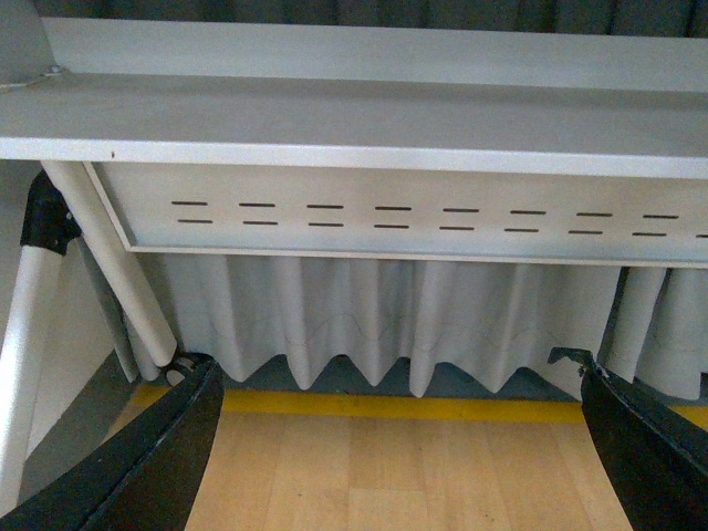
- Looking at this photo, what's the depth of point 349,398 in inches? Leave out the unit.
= 33.1
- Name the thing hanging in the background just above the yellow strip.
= It is a pleated grey curtain with a wavy-looking lower edge.
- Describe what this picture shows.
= An empty, light-coloured shelf or tabletop with a slotted panel under it stands in front of a grey curtain, above a wood-look floor, with two dark gripper fingers in the foreground.
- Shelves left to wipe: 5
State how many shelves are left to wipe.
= There are 5 shelves left to wipe.
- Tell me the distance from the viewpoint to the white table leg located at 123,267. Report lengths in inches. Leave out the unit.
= 23.6
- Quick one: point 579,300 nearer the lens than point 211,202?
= No
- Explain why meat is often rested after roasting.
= Resting lets the juices settle back into the meat so that less runs out when it is cut.
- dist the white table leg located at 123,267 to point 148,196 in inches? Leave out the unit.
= 4.7
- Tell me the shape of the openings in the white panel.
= Thin, elongated horizontal slots
